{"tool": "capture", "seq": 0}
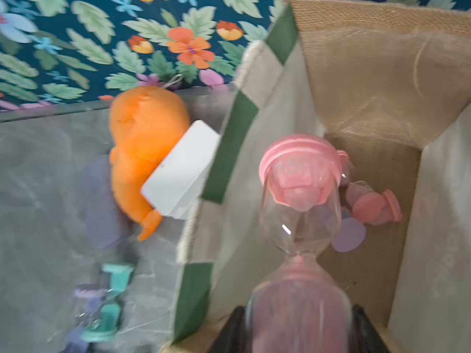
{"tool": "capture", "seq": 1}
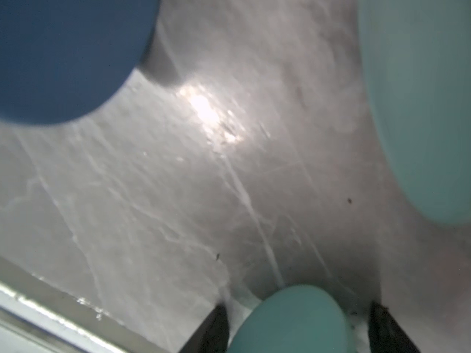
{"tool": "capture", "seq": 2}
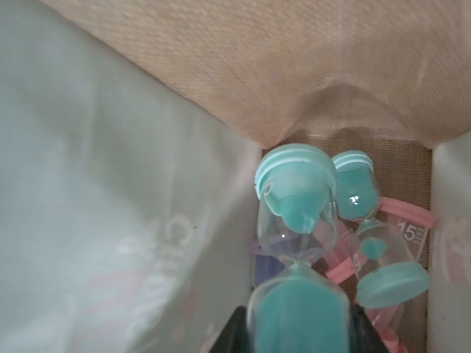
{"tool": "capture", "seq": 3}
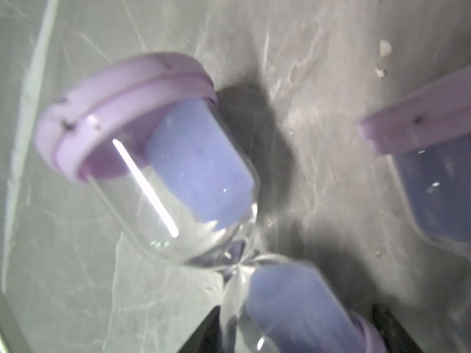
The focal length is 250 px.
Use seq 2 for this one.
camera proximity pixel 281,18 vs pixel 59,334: Pixel 281,18
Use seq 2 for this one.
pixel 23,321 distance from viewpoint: 8.9 cm
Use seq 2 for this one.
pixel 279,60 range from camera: 9.4 cm
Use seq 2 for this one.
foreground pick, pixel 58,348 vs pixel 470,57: Pixel 470,57
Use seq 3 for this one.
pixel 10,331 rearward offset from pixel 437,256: 5.5 cm
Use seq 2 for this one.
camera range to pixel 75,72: 8.2 cm
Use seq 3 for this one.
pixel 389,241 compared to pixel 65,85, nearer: Pixel 389,241
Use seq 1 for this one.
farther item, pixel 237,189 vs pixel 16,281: Pixel 16,281
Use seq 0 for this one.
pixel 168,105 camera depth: 42.4 cm
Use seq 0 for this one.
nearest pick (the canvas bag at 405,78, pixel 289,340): Pixel 289,340
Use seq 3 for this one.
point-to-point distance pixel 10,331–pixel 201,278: 9.2 cm
